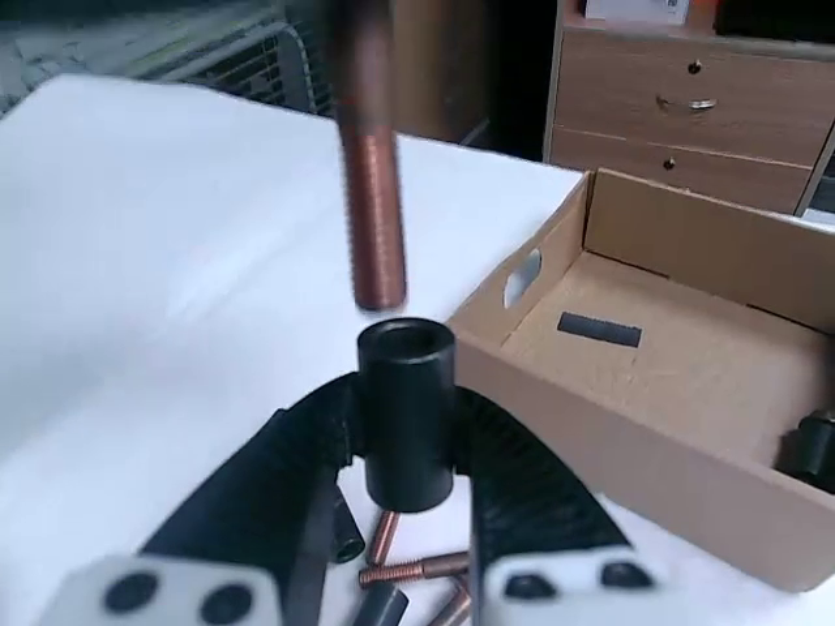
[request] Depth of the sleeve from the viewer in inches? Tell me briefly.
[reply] 4.8 inches.
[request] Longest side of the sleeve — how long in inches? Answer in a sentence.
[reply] I make the sleeve about 1.7 inches.
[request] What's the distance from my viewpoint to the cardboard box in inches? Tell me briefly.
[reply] Around 10.3 inches.
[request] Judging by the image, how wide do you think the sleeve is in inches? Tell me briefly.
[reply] Looks like 0.8 inches.
